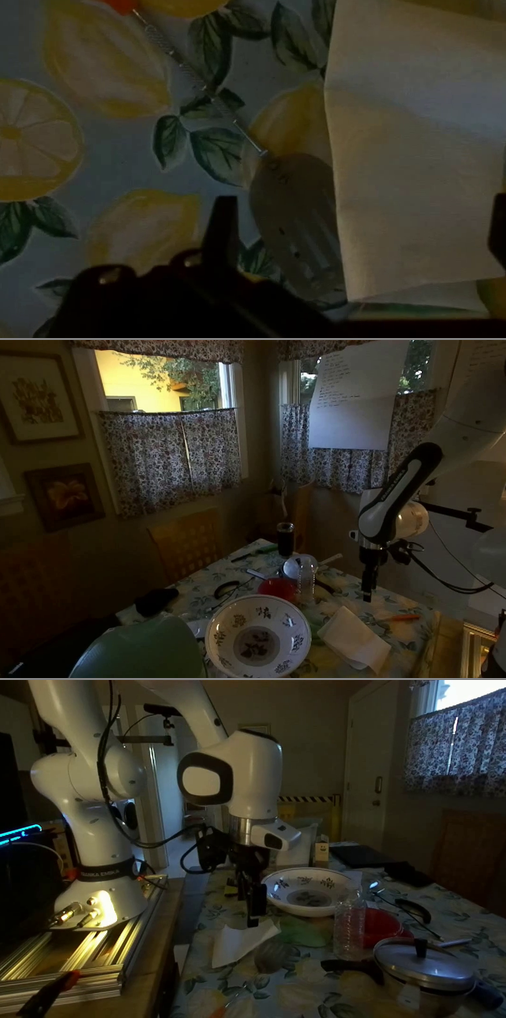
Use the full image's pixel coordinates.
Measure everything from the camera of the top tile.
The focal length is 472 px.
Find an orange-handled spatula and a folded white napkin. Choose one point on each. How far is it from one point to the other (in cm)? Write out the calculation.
Orange-handled spatula: pixel (288, 200), depth ≈ 31.0 cm
Folded white napkin: pixel (424, 162), depth ≈ 30.8 cm
Gap in the image plane ≈ 9.2 cm
Depth gap = 31.0 − 30.8 = 0.2 cm
Straight-line distance = √(gap in the image plane² + depth gap²) = √(9.2² + 0.2²) = 9.2 cm
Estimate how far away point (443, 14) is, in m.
0.29
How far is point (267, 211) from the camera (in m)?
0.31
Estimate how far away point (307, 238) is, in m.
0.32
